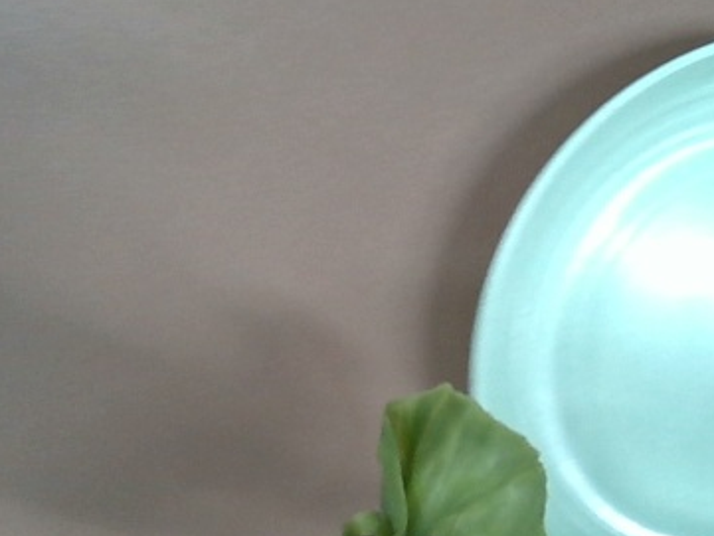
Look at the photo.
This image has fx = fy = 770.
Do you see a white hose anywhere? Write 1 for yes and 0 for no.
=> 0
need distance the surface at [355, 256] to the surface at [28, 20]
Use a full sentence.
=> The surface at [355, 256] and the surface at [28, 20] sit about 11.2cm from each other.
